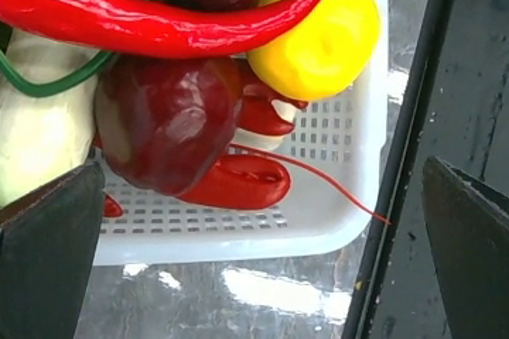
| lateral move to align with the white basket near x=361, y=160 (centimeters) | right 5.7 |
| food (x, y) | x=167, y=125 |
